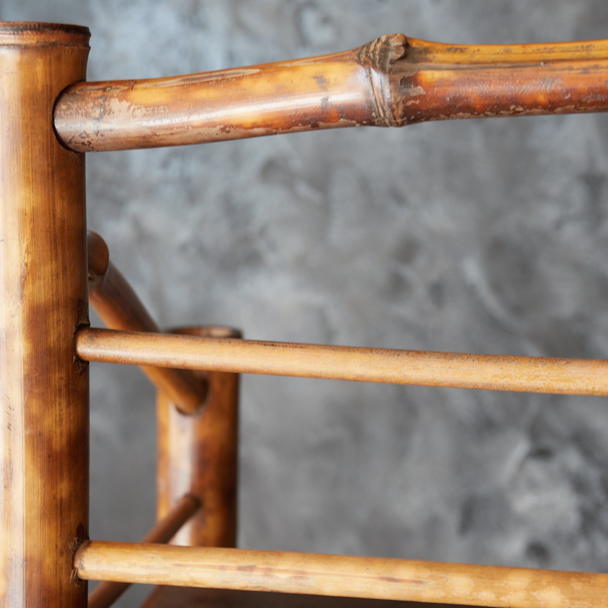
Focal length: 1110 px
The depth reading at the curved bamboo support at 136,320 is 60.7 cm.
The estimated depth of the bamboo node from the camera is 42.5 cm.
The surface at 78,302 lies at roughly 47.7 cm from the camera.
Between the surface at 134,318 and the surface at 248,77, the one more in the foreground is the surface at 248,77.
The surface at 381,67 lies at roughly 42.3 cm from the camera.
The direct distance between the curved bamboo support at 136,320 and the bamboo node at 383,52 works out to 24.3 cm.
